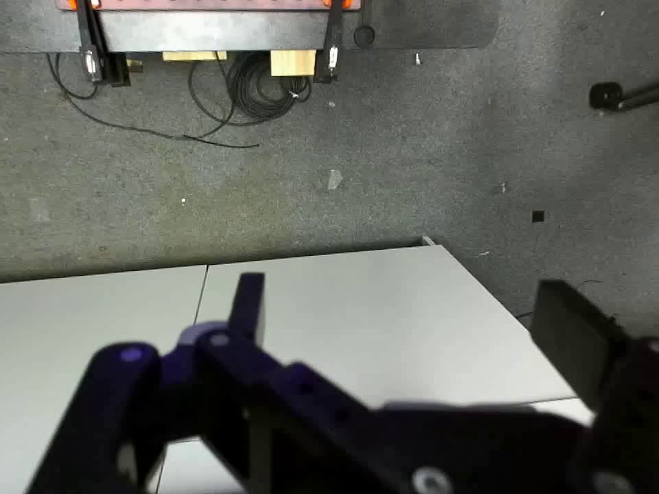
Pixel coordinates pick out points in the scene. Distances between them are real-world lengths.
[INFO] est. distance the spot at pixel column 590, row 89 to the spot at pixel column 226, row 180: 1.1m.
[INFO] the spot at pixel column 590, row 89 depth estimate: 1.5m.
[INFO] the spot at pixel column 239, row 53 camera range: 1.3m.
